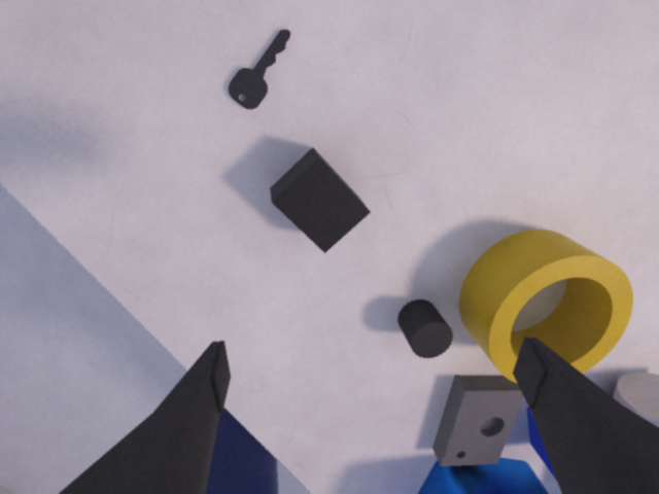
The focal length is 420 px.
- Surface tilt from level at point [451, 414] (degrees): 89°
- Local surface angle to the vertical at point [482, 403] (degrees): 90°
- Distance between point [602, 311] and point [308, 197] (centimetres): 23.1 cm
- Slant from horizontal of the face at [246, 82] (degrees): 0°
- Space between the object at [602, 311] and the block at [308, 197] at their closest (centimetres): 10.6 cm
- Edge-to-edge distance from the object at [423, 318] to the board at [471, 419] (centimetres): 5.8 cm
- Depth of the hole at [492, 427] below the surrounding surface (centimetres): 0.8 cm
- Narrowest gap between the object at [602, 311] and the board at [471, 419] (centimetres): 2.9 cm
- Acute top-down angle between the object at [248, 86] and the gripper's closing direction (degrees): 50°
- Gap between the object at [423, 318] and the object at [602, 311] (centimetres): 1.9 cm
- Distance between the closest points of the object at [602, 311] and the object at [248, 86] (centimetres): 19.2 cm
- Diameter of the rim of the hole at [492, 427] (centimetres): 2.2 cm
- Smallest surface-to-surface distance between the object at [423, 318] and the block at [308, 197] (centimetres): 9.0 cm
